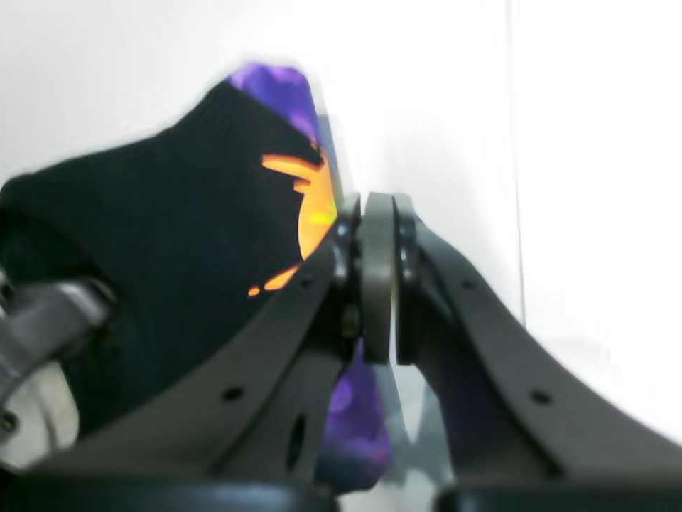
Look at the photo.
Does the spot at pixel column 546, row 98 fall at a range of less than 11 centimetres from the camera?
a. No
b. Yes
a
